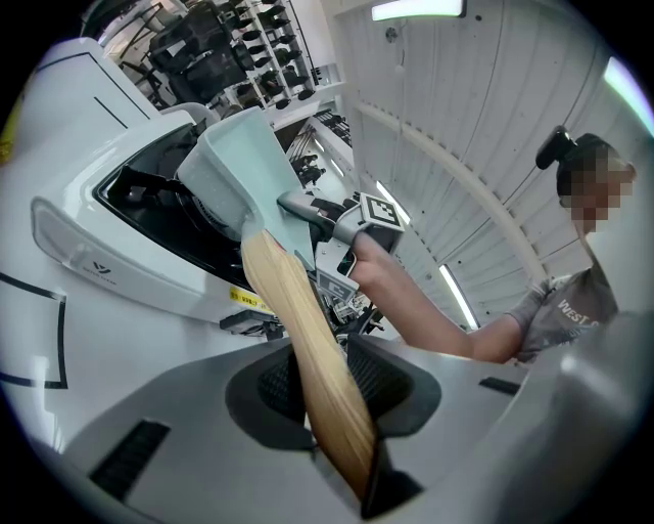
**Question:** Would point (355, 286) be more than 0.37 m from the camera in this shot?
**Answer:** No

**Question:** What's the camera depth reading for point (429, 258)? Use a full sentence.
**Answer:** The distance from the camera to point (429, 258) is 3.15 m.

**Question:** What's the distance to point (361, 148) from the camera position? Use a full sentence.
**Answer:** Along the camera's viewing axis, point (361, 148) is 3.49 m out.

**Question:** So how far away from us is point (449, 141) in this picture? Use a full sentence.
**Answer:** In this image, the depth of point (449, 141) is roughly 1.37 m.

